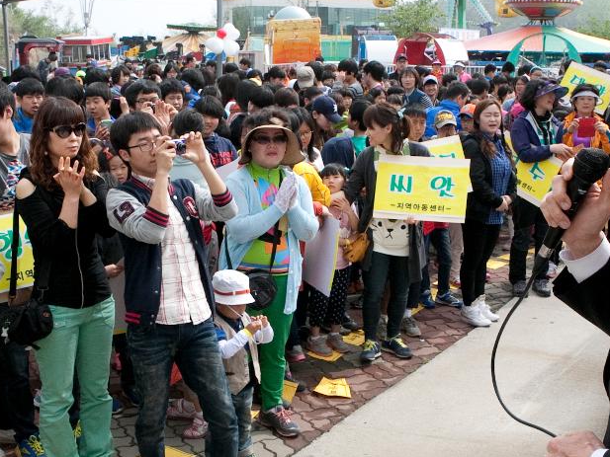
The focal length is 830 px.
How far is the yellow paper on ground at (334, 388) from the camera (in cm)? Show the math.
Edge pixels: (312, 390), (351, 393)
Real span ≈ 27.0 cm
Apparent span = √((351 - 312)² + (393 - 390)²) = 39 px
Depth = focal length · real span / apparent span = 830 · 27.0 / 39 = 574.6 cm
